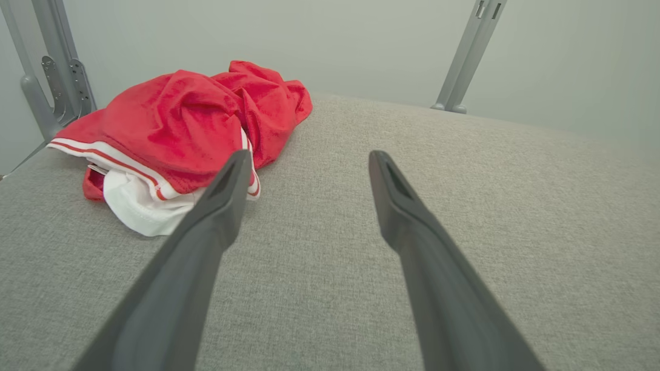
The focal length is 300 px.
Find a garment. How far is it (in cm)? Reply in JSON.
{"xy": [162, 138], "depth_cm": 22.5}
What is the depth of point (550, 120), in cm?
73.4
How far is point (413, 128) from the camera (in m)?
0.363
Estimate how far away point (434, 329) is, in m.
0.062
